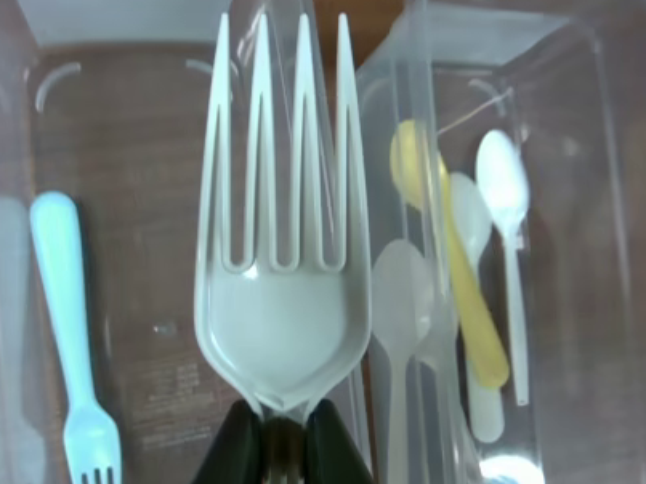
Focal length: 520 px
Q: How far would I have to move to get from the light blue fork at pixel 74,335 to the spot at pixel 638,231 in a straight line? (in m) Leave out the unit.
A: 0.363
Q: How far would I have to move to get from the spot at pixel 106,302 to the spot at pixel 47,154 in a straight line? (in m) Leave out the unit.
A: 0.080
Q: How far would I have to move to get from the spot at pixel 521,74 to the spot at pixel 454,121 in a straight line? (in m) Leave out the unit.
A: 0.060
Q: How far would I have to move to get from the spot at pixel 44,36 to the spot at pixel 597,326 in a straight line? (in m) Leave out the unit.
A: 0.368
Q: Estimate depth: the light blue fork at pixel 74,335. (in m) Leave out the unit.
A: 0.245
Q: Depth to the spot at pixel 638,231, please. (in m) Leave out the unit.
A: 0.369
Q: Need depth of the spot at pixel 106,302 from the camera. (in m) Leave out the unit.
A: 0.258
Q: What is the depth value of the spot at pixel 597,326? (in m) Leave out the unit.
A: 0.354
